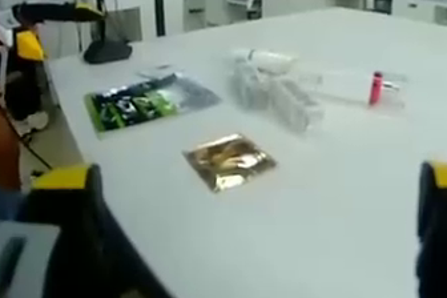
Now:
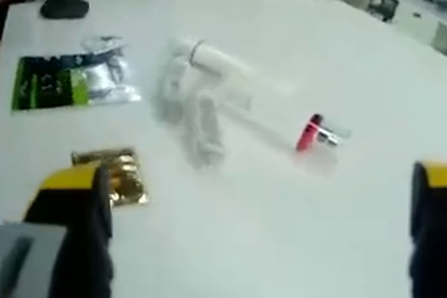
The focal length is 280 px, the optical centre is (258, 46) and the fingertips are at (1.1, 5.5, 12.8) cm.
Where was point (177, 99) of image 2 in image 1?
[260, 88]
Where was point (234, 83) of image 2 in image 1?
[300, 69]
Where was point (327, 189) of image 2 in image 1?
[406, 128]
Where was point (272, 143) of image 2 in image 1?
[348, 103]
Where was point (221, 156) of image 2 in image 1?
[320, 115]
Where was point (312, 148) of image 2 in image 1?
[382, 98]
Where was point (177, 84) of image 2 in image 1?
[256, 77]
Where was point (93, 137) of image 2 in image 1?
[195, 135]
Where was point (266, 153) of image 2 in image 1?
[348, 111]
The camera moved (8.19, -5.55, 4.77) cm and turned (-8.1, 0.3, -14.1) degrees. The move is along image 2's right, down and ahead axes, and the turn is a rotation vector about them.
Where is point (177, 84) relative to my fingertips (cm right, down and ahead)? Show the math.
In image 1: (256, 77)
Lens distortion: small
Corrected for the turn = (256, 77) rotated by (8.1, -0.3, 14.1) degrees = (252, 36)
Parallax in x = 252 - 177 = 75 px
Pixels from centre = 252 - 258 = -6 px
Depth = (focal length × move right - pixels from centre × move ahead) / parallax = (280 × 8.19 - (-6) × 4.77) / 75 = (2293.2 - (-28.62)) / 75 = 2321.82 / 75 = 31.0 cm
Right of the camera ≈ -9.2 cm
Down from the camera ≈ 4.3 cm
Offset = (right, down, depth) - fingertips = (-9.2, 4.3, 31.0) - (1.1, 5.5, 12.8) = (-10.3, -1.2, 18.2) cm
Between the fingers? no
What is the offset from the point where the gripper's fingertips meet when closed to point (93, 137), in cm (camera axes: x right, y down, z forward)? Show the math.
In image 1: (195, 135)
Lens distortion: too large to triangulate
Depth ≈ 22.9 cm
Right of the camera ≈ -16.1 cm
Down from the camera ≈ 8.9 cm
Offset = (right, down, depth) - fingertips = (-16.1, 8.9, 22.9) - (1.1, 5.5, 12.8) = (-17.2, 3.4, 10.1) cm
Between the fingers? no
